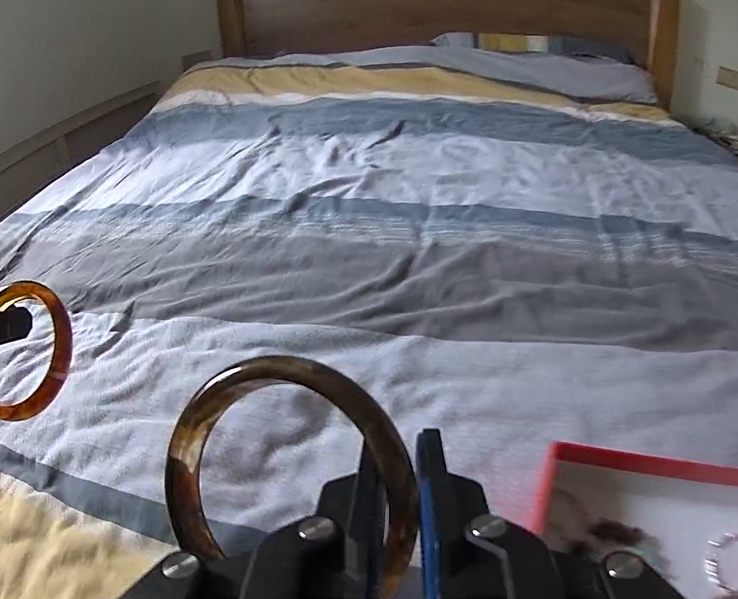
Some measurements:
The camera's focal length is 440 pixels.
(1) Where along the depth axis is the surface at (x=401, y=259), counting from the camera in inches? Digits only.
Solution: 17.5
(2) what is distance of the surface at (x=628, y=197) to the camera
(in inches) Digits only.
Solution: 21.8
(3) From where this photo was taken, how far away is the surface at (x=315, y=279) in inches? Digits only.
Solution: 16.6
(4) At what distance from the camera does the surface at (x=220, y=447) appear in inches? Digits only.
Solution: 10.6
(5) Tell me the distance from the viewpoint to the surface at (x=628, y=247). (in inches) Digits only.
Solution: 17.2
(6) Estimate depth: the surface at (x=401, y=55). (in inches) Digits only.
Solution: 50.2
